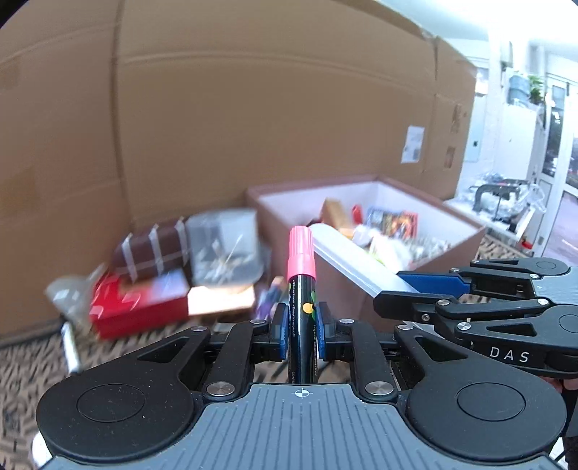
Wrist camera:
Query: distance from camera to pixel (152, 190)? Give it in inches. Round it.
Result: The z-distance from the camera to pixel (152, 190) is 13 inches.
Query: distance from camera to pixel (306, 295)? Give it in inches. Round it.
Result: The z-distance from the camera to pixel (306, 295) is 6 inches.
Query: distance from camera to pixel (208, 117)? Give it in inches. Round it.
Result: The z-distance from the camera to pixel (208, 117) is 13 inches.
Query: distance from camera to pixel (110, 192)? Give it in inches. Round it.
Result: The z-distance from the camera to pixel (110, 192) is 12 inches.
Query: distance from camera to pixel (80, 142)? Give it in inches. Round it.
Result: The z-distance from the camera to pixel (80, 142) is 9 inches.
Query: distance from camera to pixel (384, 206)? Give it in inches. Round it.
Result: The z-distance from the camera to pixel (384, 206) is 22 inches.
